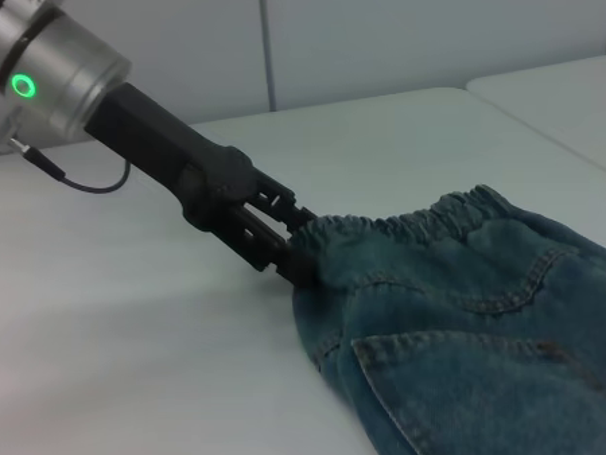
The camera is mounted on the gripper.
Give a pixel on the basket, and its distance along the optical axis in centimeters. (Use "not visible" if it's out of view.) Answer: not visible
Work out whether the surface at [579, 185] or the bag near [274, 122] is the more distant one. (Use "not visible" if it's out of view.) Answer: not visible
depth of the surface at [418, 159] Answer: Approximately 68.3 cm
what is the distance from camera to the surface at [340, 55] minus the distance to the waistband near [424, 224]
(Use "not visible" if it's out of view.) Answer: Approximately 30.3 cm
